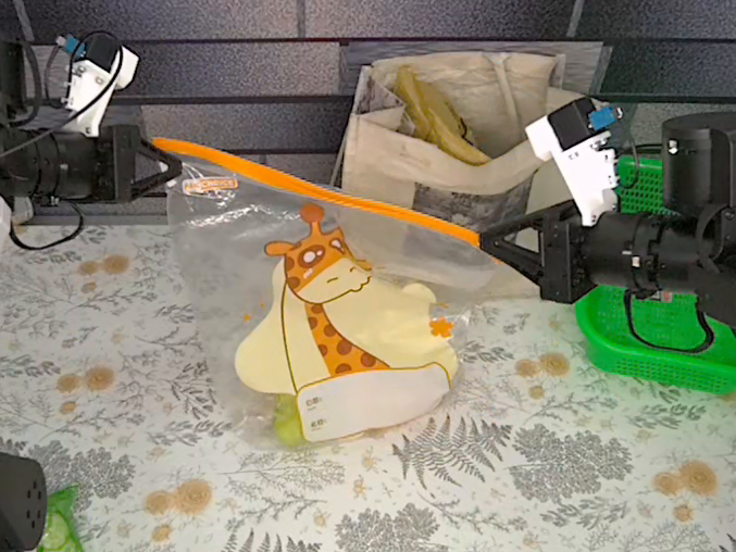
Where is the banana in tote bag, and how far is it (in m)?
(434, 117), 0.965 m
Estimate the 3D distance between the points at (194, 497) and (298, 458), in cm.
13.4
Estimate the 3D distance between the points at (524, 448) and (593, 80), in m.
0.52
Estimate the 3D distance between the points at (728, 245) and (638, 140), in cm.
71.6
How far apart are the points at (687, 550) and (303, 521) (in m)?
0.44
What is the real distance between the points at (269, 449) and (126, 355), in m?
0.25
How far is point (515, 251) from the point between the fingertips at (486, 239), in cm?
2.8
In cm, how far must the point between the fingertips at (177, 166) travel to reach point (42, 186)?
15.2
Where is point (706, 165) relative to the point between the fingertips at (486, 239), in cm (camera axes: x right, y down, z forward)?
11.1, -3.8, -16.5
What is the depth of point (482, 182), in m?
0.90
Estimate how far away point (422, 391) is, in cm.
94.0
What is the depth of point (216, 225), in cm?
80.2
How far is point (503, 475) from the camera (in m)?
0.96
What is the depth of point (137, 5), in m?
1.00
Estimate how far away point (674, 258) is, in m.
0.55
